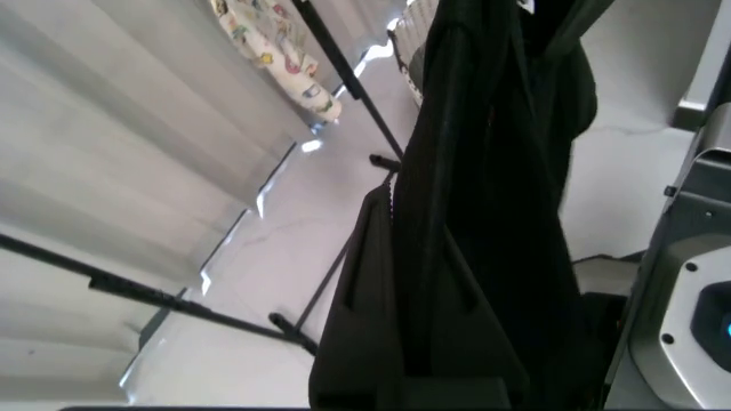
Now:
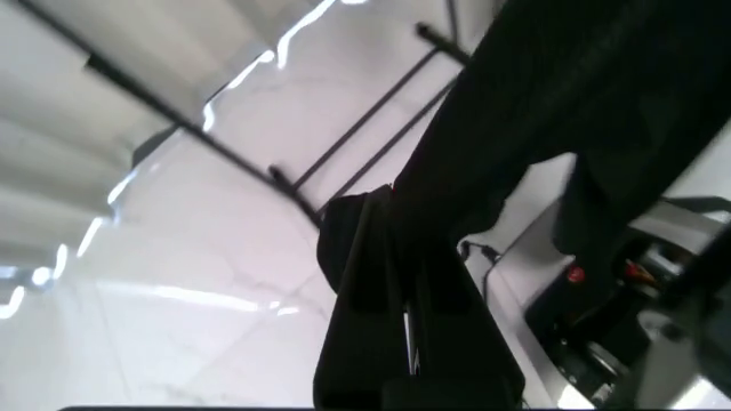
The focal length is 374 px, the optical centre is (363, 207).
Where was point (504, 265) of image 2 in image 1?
hidden
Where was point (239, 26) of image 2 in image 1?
[220, 195]
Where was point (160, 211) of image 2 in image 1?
[171, 386]
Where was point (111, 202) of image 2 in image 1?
[123, 385]
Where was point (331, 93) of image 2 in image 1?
[311, 231]
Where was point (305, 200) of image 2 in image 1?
[308, 338]
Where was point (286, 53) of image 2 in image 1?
[264, 206]
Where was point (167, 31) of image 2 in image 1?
[158, 217]
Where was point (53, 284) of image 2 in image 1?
out of view
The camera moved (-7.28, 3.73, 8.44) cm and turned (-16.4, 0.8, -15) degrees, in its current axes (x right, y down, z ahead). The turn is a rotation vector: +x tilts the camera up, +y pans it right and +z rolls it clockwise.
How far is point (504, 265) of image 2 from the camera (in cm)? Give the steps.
In image 1: hidden, so can't triangulate
Estimated depth ~ 76.2 cm
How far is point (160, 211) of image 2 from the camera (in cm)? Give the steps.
In image 1: (171, 386)
Lens distortion: small
Corrected for the turn = (171, 386) rotated by (16.4, -0.8, 15) degrees = (154, 218)
Disparity in y = 218 - 211 = 7 px, too small to triangulate
Estimated depth ~ 143.5 cm
